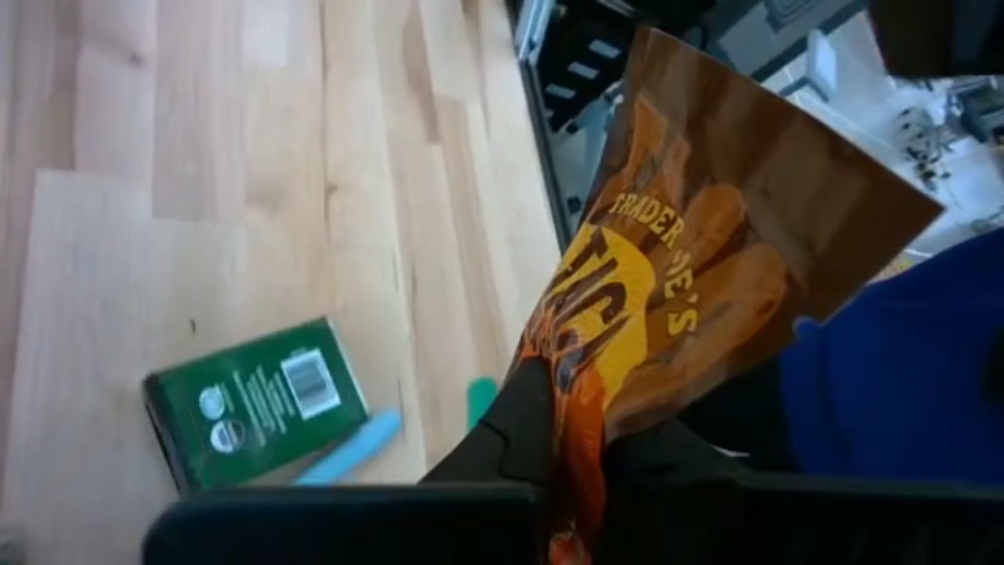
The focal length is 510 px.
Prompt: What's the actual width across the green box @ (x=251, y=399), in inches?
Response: That'd be about 2.2 inches.

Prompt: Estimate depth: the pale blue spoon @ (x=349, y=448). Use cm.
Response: About 25.6 centimeters from the camera.

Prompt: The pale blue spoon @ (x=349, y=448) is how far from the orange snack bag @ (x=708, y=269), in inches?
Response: It comes to 9.1 inches.

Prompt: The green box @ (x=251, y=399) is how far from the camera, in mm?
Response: Its depth is about 225 millimeters.

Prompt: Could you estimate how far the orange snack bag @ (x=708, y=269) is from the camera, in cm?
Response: 7.2 centimeters from the camera.

